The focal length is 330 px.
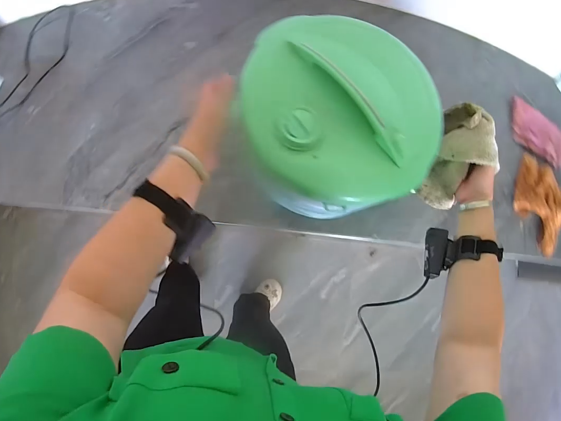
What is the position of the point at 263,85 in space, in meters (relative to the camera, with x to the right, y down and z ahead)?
(-0.019, -0.151, 0.371)

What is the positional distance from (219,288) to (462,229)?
1.20m

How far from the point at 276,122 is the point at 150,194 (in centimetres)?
16.4

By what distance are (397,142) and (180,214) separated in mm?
271

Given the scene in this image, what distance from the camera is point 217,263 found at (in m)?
1.43

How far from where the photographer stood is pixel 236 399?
0.19 metres

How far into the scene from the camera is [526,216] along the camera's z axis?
0.67 meters

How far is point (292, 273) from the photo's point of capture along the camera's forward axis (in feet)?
4.73

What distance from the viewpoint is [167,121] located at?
0.65 meters

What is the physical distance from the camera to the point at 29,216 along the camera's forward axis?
141.8 centimetres

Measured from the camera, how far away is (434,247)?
42.4cm

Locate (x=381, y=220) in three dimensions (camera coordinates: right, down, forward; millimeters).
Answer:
(205, 19, 637)

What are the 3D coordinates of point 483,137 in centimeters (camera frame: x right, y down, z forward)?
(29.4, -11.0, 39.4)

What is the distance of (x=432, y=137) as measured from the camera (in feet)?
1.26

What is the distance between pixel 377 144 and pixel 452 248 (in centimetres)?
18.9

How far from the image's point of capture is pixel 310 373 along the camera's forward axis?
1390 mm

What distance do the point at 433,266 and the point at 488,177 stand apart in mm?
160
